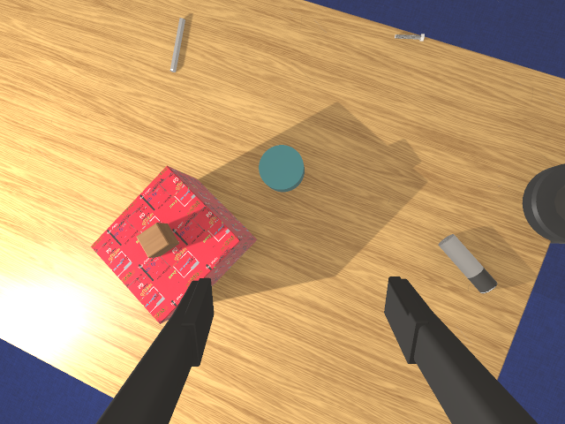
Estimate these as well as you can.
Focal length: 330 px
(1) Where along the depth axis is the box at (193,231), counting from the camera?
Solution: About 34.0 centimeters.
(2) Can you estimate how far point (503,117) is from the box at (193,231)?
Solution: About 38.3 centimeters.
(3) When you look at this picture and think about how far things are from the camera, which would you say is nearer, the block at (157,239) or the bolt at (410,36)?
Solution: The block.
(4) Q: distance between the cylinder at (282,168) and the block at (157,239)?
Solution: About 16.5 centimeters.
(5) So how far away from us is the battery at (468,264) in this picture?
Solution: About 36.9 centimeters.
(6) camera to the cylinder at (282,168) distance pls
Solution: About 40.0 centimeters.
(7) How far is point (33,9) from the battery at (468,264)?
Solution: About 68.5 centimeters.
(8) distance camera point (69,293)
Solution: About 44.7 centimeters.
